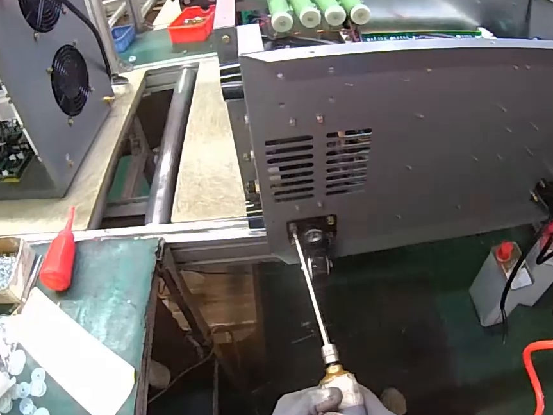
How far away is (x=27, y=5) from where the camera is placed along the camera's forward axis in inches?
20.45

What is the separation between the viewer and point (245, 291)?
1047 millimetres

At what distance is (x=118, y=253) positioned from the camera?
58.3 centimetres

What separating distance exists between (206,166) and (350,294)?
0.787 meters

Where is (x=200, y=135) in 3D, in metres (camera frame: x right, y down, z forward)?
(-0.159, -0.152, 0.810)

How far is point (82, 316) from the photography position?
511 mm

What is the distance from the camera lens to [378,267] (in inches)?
51.84

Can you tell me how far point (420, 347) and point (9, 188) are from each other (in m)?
1.349

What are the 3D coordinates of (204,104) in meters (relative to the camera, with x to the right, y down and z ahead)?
(-0.166, -0.236, 0.876)

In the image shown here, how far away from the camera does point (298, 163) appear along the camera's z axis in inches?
18.32

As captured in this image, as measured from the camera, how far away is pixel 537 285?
1.201 meters

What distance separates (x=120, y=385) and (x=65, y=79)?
57.4 cm

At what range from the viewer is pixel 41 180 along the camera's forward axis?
72.3cm

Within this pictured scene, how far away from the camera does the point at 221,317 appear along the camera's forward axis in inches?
40.61

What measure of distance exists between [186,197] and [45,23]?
0.432 meters

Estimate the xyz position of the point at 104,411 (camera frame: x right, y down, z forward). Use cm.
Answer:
(-21.0, 25.7, 40.8)

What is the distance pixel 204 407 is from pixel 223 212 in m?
0.513
